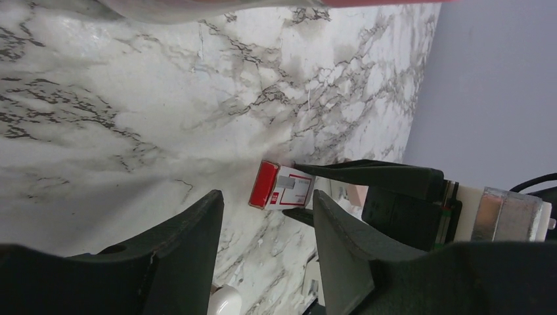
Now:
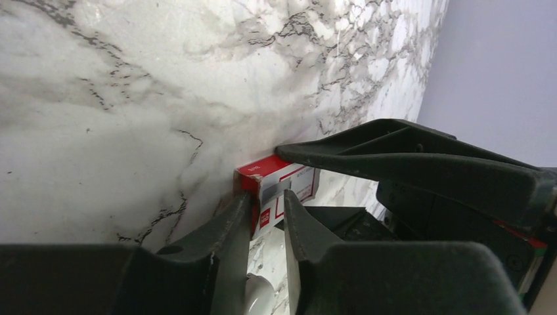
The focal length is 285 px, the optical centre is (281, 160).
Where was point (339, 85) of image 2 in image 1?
[312, 131]
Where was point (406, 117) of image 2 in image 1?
[391, 147]
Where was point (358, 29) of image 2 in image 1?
[328, 85]
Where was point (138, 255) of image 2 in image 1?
on the gripper
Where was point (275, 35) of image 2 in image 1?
[250, 105]
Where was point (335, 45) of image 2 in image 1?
[306, 101]
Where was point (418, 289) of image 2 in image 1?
on the gripper
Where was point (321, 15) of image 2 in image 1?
[291, 83]
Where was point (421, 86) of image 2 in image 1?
[407, 118]
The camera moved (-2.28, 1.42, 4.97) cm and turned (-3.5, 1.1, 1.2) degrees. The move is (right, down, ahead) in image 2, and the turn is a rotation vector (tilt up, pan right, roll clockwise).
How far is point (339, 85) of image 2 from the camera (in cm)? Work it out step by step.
Same point in image 1: (312, 131)
Lens distortion: small
Corrected for the turn = (312, 131) rotated by (3.5, -1.1, -1.2) degrees = (306, 113)
Disparity in x = 306 - 339 = -33 px
Pixels from centre = 306 - 281 = 25 px
Depth = (focal length * move right - pixels from centre * move ahead) / disparity = (285 * (-2.28) - 25 * 4.97) / (-33) = (-649.8 - 124.25) / (-33) = -774.05 / (-33) = 23.5 cm
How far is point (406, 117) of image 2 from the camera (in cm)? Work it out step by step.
Same point in image 1: (391, 147)
Lens distortion: small
Corrected for the turn = (391, 147) rotated by (3.5, -1.1, -1.2) degrees = (385, 127)
Disparity in x = 385 - 406 = -21 px
Pixels from centre = 385 - 281 = 104 px
Depth = (focal length * move right - pixels from centre * move ahead) / disparity = (285 * (-2.28) - 104 * 4.97) / (-21) = (-649.8 - 516.88) / (-21) = -1166.68 / (-21) = 55.6 cm
